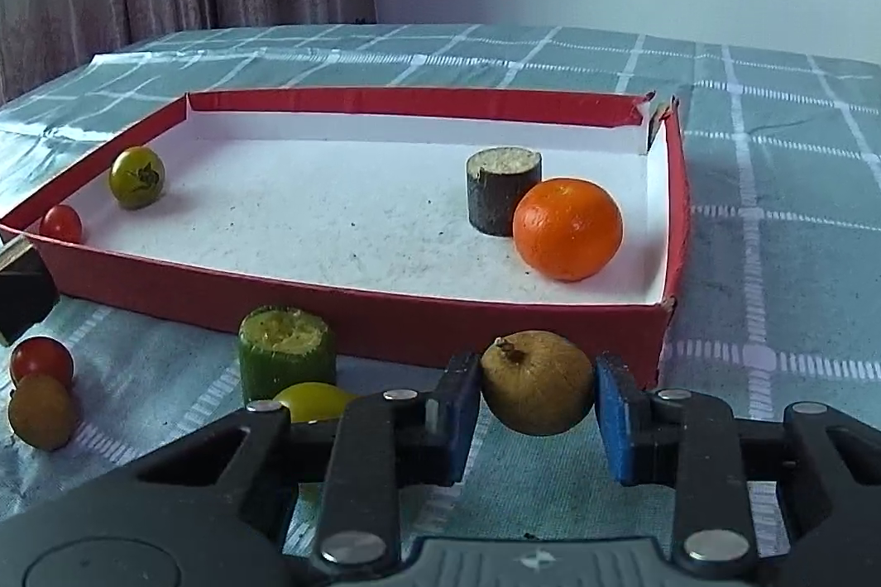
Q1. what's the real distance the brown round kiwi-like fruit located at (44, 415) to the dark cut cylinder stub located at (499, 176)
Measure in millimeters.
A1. Approx. 203 mm.

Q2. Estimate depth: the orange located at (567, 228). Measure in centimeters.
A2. Approx. 23.3 cm.

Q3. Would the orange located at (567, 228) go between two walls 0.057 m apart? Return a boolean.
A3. True

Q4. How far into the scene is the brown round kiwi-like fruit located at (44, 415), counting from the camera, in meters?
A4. Approx. 0.148 m.

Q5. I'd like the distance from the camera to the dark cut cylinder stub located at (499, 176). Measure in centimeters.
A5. Approx. 26.2 cm.

